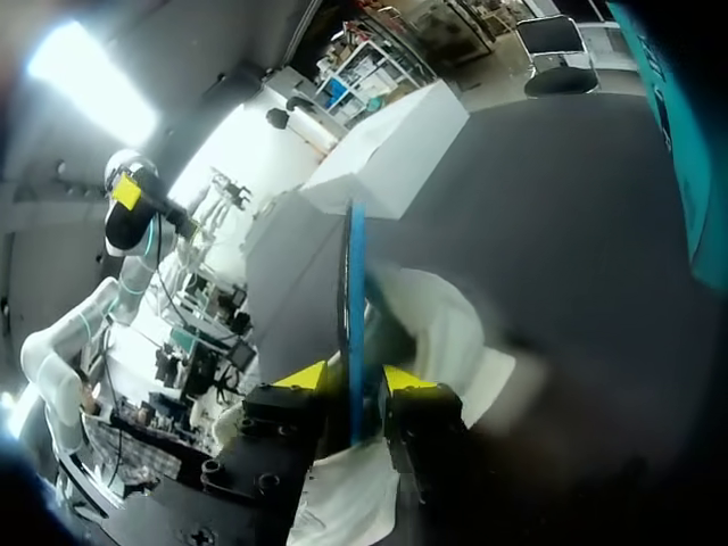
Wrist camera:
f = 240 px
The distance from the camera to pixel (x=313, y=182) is 54 cm.
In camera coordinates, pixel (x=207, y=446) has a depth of 225 cm.
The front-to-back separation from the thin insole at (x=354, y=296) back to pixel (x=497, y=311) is 7 cm.
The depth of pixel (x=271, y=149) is 387 cm.
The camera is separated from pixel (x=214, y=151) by 340 cm.
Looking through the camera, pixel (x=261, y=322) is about 61 cm away.
